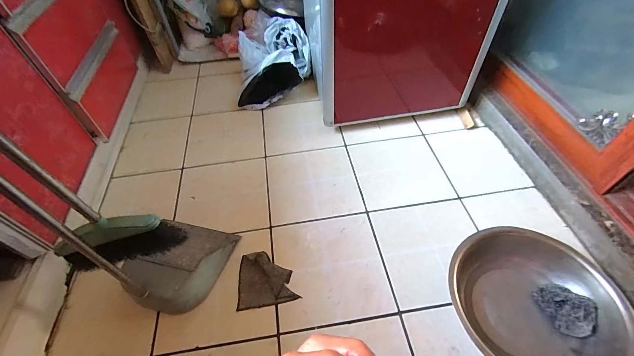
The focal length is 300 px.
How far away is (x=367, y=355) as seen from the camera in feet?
0.618

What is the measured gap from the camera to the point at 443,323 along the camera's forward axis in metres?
0.732

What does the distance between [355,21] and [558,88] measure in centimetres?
95.3

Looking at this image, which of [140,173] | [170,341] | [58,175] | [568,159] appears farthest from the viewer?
[140,173]

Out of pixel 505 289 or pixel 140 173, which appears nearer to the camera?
pixel 505 289

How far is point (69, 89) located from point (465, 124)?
1306mm

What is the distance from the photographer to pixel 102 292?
82.8 centimetres

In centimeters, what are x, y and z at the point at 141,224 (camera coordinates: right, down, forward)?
(-33.1, 8.7, 55.9)

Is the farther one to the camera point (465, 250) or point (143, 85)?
point (143, 85)

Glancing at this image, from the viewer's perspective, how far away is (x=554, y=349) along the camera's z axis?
71.6cm

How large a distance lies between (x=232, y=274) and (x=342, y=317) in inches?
12.36

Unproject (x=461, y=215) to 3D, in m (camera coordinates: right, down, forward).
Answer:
(0.436, 0.115, 0.923)

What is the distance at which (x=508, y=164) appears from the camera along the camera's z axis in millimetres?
1036

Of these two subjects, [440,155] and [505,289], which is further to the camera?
[440,155]

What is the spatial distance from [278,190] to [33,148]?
0.658 meters

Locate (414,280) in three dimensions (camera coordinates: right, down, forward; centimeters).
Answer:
(25.7, 27.0, 80.2)

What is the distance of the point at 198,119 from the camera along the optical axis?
1.243m

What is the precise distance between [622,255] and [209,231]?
109.1 cm

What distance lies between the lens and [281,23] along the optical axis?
4.371ft

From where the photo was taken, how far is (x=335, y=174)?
3.405 ft

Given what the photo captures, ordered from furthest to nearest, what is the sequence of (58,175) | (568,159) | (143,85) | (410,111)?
(143,85)
(410,111)
(568,159)
(58,175)

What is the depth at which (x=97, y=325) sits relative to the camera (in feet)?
2.604

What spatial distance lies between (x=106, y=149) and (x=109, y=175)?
3.85 inches
